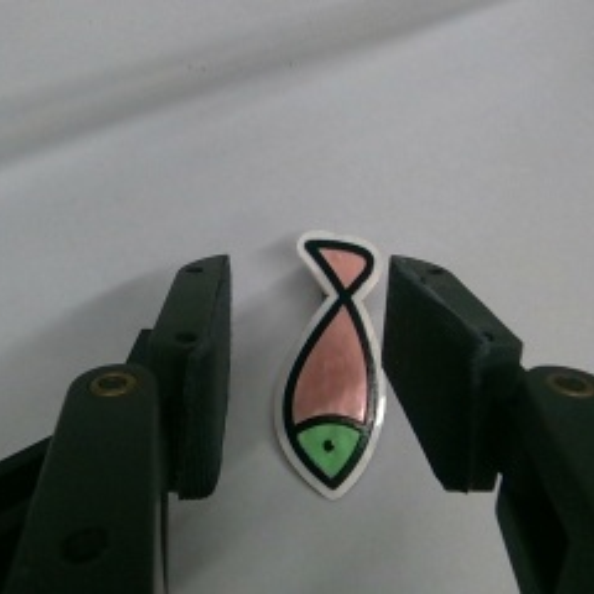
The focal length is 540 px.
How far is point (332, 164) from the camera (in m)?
0.144
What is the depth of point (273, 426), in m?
0.118
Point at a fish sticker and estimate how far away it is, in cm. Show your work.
Pixel: (332, 384)
Endpoints: (317, 491), (353, 239)
Apparent size = sqrt((353 - 317)**2 + (491 - 239)**2) = 255 px
Physical size ~ 6.2 cm
Depth = focal length * physical size / apparent size = 540 * 6.2 / 255 = 13.1 cm
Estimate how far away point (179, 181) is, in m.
0.129
